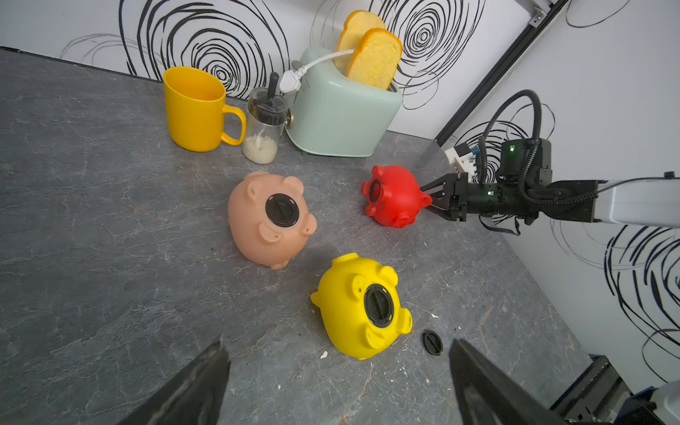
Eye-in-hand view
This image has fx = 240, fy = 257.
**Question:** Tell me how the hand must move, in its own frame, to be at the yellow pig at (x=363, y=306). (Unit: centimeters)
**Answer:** right by 2.9, then down by 11.9, then forward by 13.3

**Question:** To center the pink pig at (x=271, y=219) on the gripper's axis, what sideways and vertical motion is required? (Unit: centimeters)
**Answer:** left by 8.0, then down by 4.6

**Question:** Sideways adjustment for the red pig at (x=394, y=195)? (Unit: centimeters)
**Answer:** right by 10.4

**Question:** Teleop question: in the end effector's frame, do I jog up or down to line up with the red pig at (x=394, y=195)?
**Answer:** down

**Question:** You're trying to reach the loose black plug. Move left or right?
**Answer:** right

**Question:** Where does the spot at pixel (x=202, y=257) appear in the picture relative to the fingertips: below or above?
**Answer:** above

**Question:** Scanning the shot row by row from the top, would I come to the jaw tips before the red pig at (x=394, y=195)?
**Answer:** no

